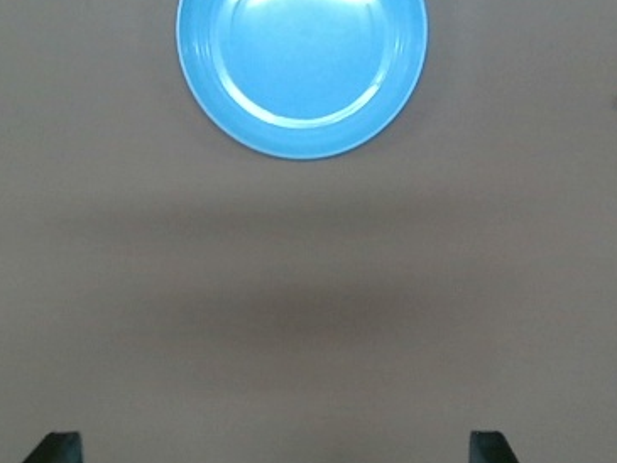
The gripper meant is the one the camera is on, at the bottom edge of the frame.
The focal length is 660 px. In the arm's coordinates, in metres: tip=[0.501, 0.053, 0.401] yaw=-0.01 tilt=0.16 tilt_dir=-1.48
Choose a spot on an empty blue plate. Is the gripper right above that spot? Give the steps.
Empty blue plate: pixel (301, 27)
Where the gripper would land: (298, 156)
Offset right in the picture ≈ 0.005 m
Offset up in the picture ≈ 0.103 m
Picture right, in the arm's axes = (cos(yaw), sin(yaw)) = (cos(-0.01), sin(-0.01)) = (1.000, -0.010)
Picture up, in the arm's axes = (-sin(yaw), cos(yaw)) = (0.010, 1.000)
Move = offset right × picture right + offset up × picture up = 0.005 × (1.000, -0.010) + 0.103 × (0.010, 1.000) = (0.006, 0.103) m
Target = tip + move = (0.501, 0.053) + (0.006, 0.103) = (0.507, 0.156) m
Length of the move = √(0.006² + 0.103²) = 0.103 m
Lined up (within 0.02 m)? 0.103 ≥ 0.02, so no
